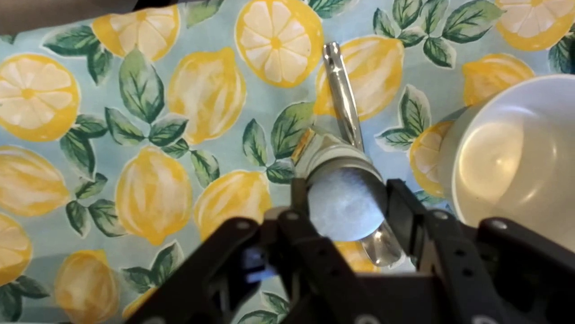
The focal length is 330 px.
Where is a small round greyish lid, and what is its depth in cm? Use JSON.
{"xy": [346, 214], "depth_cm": 17.2}
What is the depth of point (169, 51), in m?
0.282
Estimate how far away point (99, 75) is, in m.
0.284
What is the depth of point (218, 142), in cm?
29.7
